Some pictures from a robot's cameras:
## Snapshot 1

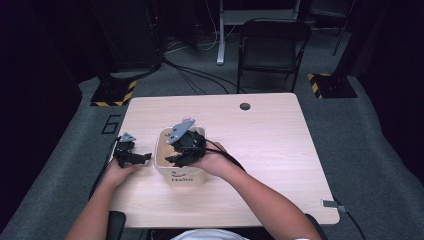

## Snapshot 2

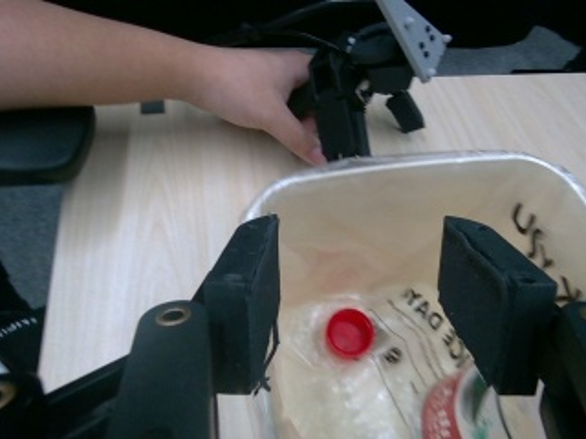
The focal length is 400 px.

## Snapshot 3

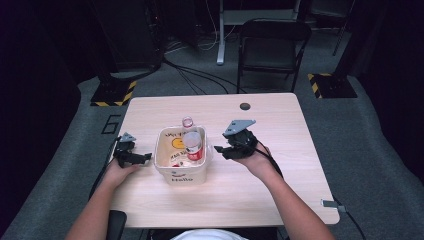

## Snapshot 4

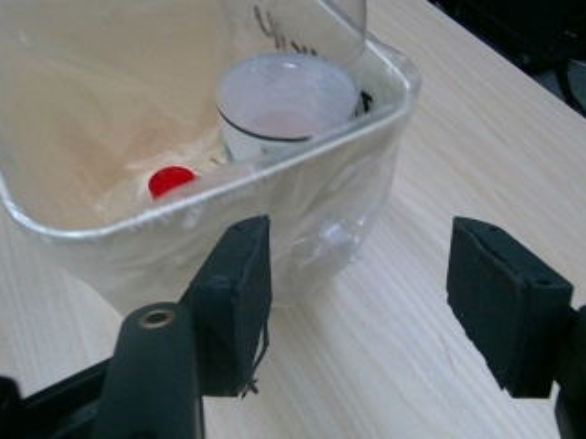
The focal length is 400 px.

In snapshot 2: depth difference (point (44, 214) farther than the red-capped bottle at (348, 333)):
31 inches
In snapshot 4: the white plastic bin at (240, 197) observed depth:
5 inches
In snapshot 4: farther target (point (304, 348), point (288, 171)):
point (304, 348)
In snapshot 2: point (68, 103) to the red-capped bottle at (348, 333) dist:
10 inches
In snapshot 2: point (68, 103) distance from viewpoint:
11 inches
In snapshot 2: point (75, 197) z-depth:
13 inches
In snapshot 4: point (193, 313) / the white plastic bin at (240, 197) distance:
3 inches
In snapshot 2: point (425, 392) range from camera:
10 inches
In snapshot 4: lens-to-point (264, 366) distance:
9 inches
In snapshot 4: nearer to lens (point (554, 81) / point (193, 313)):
point (193, 313)
